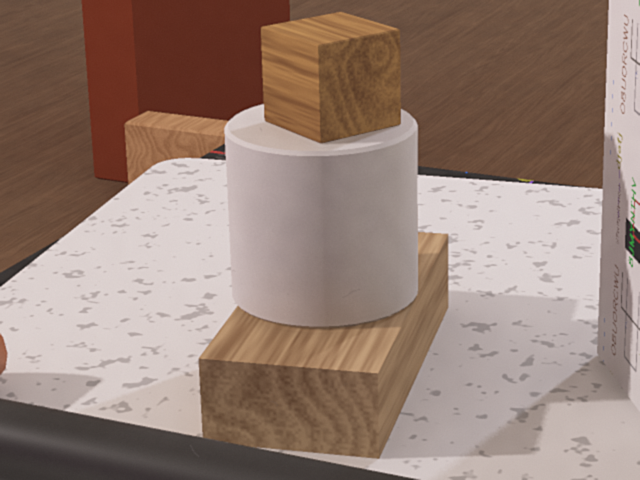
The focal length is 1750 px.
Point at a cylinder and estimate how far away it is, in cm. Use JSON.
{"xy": [322, 223], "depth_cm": 55.3}
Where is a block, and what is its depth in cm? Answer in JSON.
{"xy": [322, 373], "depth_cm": 53.9}
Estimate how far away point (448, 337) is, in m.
0.630
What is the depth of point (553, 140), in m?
3.118
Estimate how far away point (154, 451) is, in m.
0.502
